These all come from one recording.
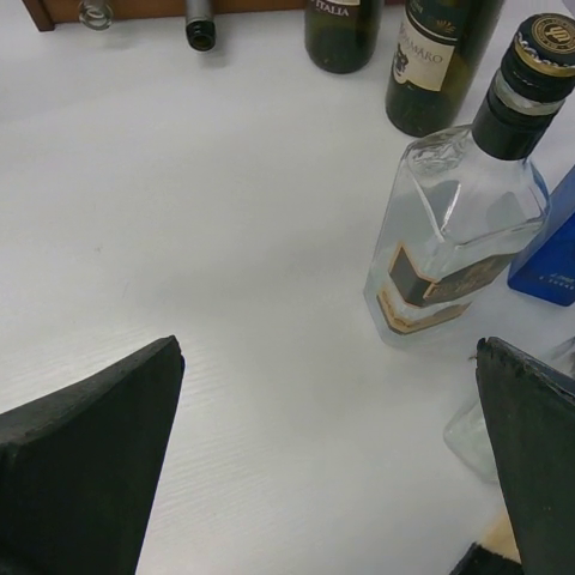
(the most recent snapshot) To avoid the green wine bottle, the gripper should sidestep left.
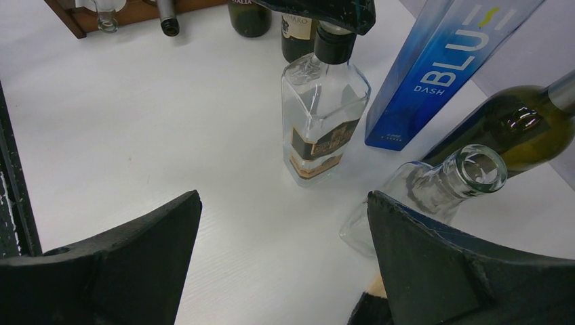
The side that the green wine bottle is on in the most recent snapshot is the right.
